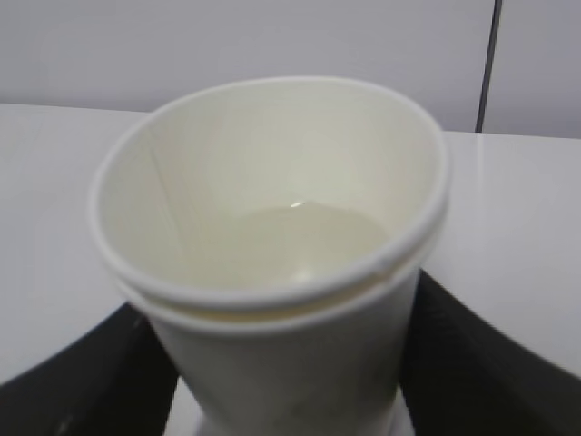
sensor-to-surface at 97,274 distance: 19.5 cm
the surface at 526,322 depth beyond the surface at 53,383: 8.2 cm
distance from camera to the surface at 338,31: 27.1 cm
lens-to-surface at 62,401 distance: 6.6 cm
